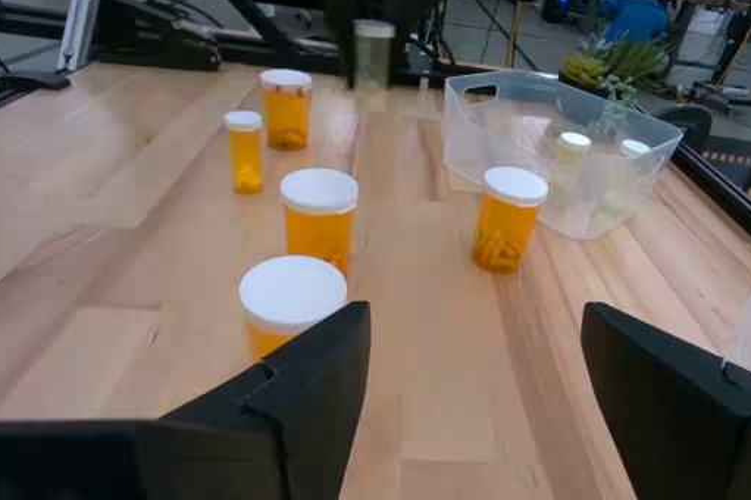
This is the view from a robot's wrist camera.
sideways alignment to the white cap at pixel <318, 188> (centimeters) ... 8 to the left
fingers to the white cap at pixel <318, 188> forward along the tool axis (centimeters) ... 19
